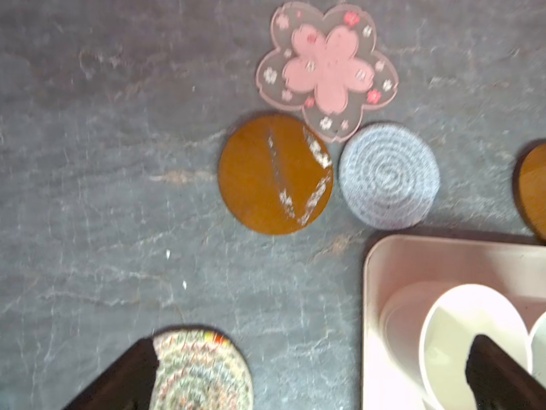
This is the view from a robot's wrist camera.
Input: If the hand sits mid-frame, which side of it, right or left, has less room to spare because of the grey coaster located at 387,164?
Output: right
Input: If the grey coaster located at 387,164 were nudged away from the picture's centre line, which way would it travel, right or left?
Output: right
